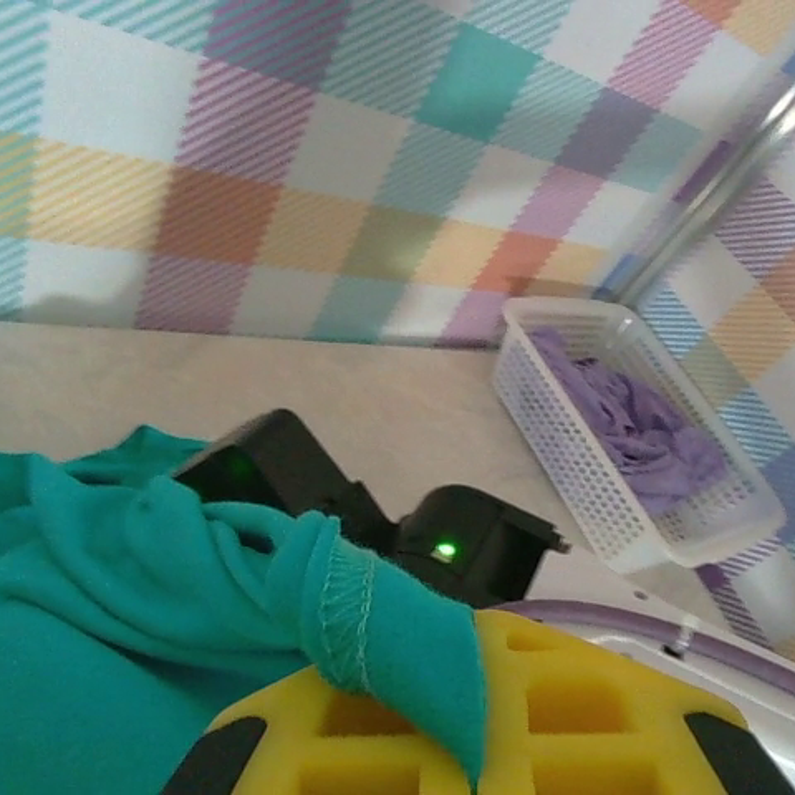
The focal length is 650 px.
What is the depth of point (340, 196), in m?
0.581
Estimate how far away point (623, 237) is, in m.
0.824
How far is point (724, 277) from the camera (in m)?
0.816
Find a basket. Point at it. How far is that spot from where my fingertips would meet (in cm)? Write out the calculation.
Where the fingertips would meet: at (473, 645), depth ≈ 9.3 cm
Basket: at (729, 517), depth ≈ 77.3 cm
Ahead = object depth - fingertip depth = 77.3 - 9.3 = 68.0 cm
Right of the fingertips ≈ 31.2 cm
Down from the fingertips ≈ 10.5 cm
Total distance = sqrt(ahead^2 + right^2 + down^2) = sqrt(68.0^2 + 31.2^2 + 10.5^2) = 75.5 cm
